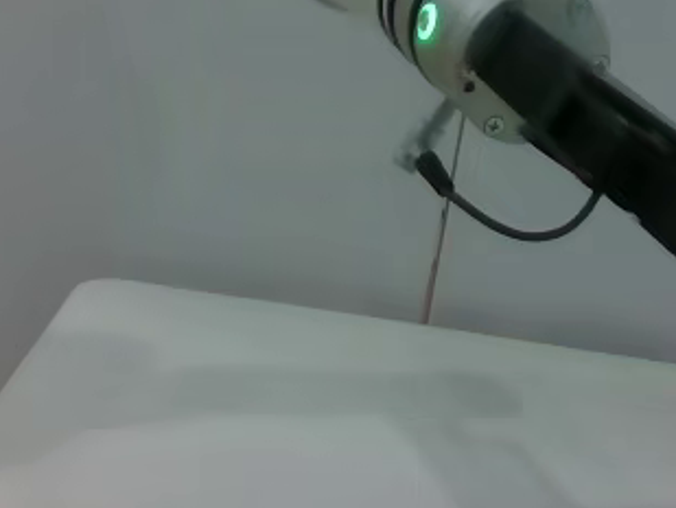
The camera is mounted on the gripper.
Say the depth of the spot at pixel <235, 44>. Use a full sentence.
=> From where the picture was taken, the spot at pixel <235, 44> is about 32.0 in away.
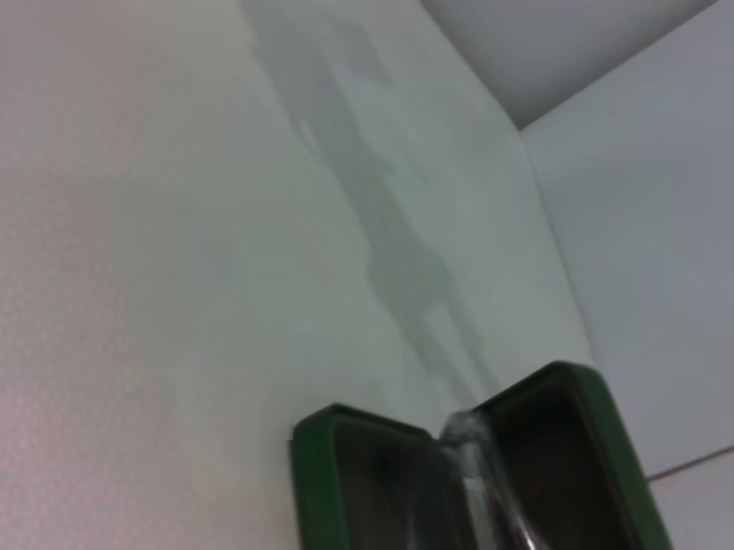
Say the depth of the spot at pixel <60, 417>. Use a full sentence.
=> From where the picture was taken, the spot at pixel <60, 417> is about 6.5 in away.
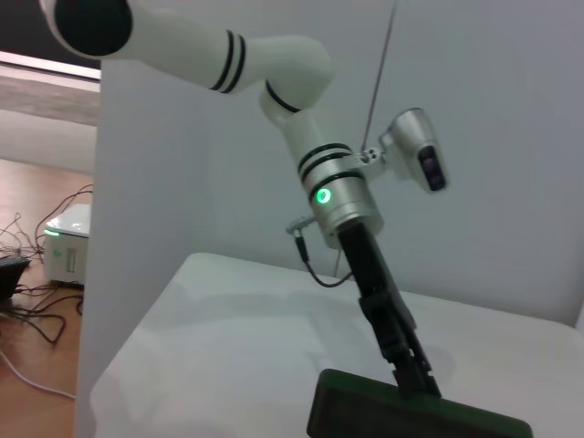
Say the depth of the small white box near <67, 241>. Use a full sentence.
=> From where the picture was taken, the small white box near <67, 241> is about 86.1 in away.
